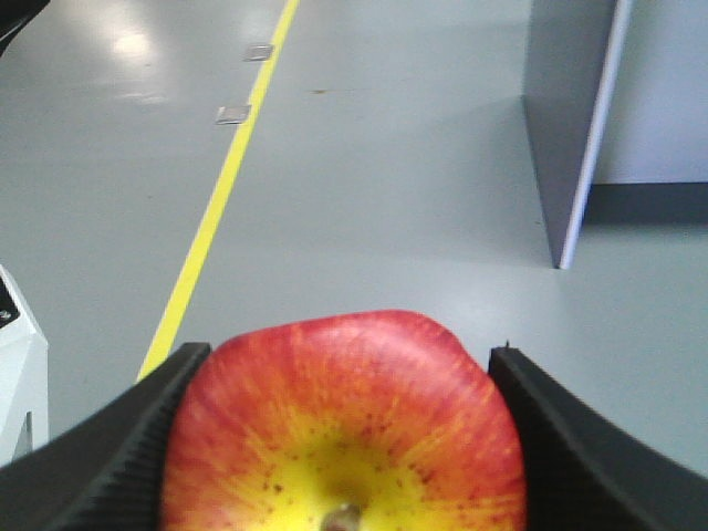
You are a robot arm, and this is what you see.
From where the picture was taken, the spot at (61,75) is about 8.0 ft away.
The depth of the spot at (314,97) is 6.7 ft.
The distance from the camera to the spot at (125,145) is 6.6 ft.
